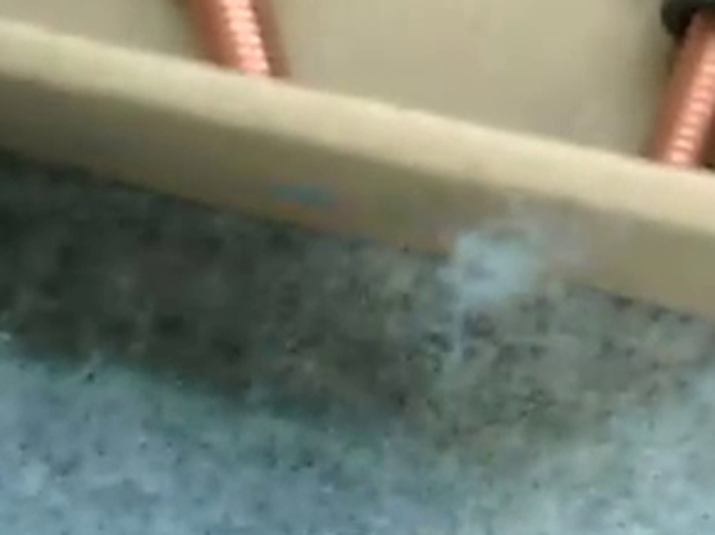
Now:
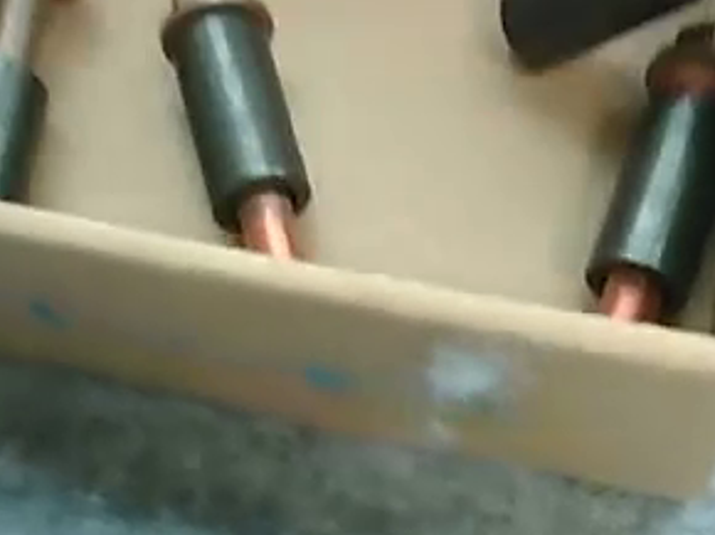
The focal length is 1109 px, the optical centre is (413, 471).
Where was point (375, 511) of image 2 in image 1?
[368, 342]
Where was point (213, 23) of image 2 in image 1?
out of view
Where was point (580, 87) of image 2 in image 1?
out of view
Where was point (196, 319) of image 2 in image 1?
[101, 132]
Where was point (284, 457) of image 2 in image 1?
[246, 268]
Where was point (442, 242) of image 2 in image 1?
out of view
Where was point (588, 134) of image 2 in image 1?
out of view
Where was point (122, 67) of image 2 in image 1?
out of view
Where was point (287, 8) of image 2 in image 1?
out of view
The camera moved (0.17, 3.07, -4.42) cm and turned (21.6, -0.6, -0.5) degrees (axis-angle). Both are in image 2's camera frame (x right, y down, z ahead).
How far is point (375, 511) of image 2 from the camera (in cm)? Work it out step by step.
Match in image 1: (368, 342)
Lens distortion: small
Corrected for the turn = (368, 342) rotated by (-21.6, 0.6, 0.5) degrees = (378, 767)
Parallax in y = 767 − 511 = 256 px
Pixels from centre = 767 − 471 = 296 px
Depth = (focal length × move down − pixels from centre × move ahead) ÷ parallax = (1109 × 3.07 − 296 × (-4.42)) ÷ 256 = (3404.63 − (-1308.32)) ÷ 256 = 4712.95 ÷ 256 = 18.4 cm
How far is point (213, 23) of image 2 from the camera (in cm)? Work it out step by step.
Match in image 1: out of view, so can't triangulate
Depth by eye ≈ 19.5 cm
